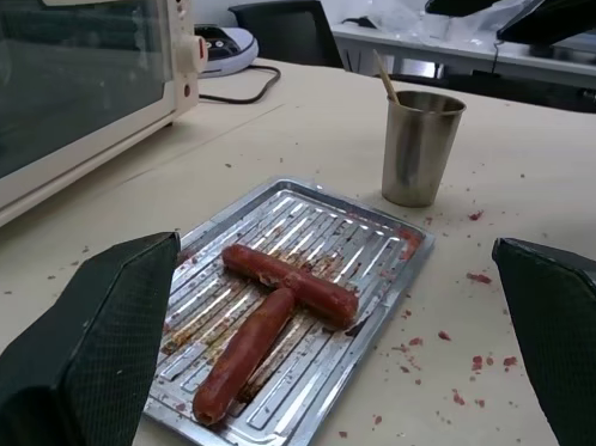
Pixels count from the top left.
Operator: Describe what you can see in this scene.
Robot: Two sausages lie on a ridged, stained metal tray on a light table, with reddish crumbs scattered around. A metal cup with a wooden stick in it stands behind the tray, and part of a white appliance that looks like a toaster oven is at the left. Dark gripper fingers frame the view, and a black chair is in the background.
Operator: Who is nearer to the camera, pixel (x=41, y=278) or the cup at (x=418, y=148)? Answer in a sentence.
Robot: From the camera's viewpoint, the closer of pixel (x=41, y=278) and the cup at (x=418, y=148) is pixel (x=41, y=278).
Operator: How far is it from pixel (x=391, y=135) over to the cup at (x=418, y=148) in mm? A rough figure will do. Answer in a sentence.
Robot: A string stretched from pixel (x=391, y=135) to the cup at (x=418, y=148) would measure 25 millimetres.
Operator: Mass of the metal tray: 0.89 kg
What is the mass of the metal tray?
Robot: The metal tray has a mass of 0.89 kg.
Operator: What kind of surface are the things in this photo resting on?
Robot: A light cream tabletop with reddish specks
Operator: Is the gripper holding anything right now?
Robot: No, it isn't holding anything
